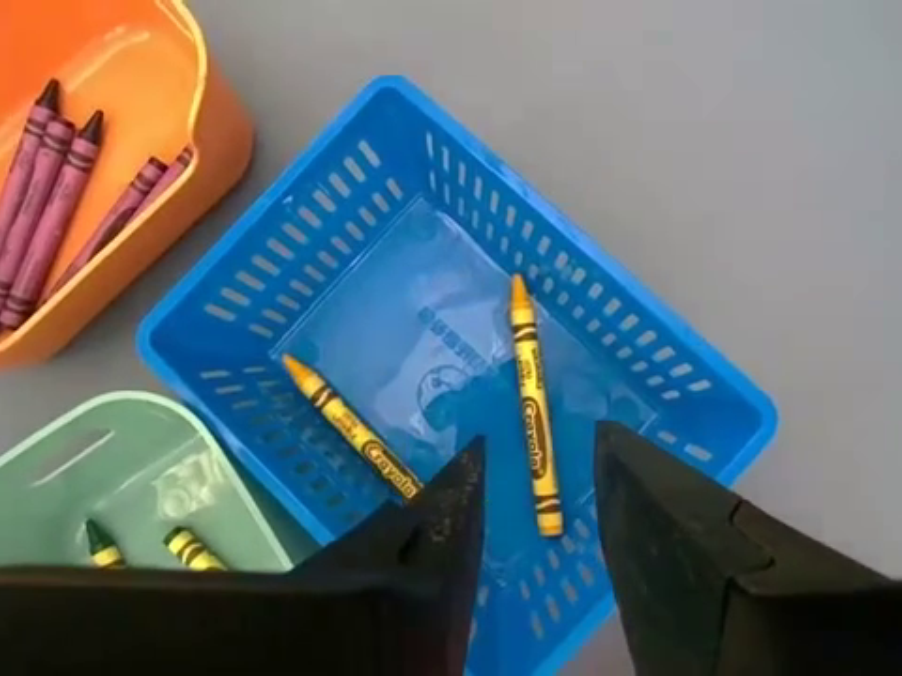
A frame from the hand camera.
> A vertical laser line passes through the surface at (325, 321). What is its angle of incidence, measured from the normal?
approximately 1 deg
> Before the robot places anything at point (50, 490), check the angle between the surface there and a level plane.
approximately 81 deg
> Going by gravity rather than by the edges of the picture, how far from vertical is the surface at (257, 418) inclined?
approximately 7 deg
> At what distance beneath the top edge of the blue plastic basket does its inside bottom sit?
approximately 5.5 cm
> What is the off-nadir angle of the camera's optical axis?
approximately 8 deg
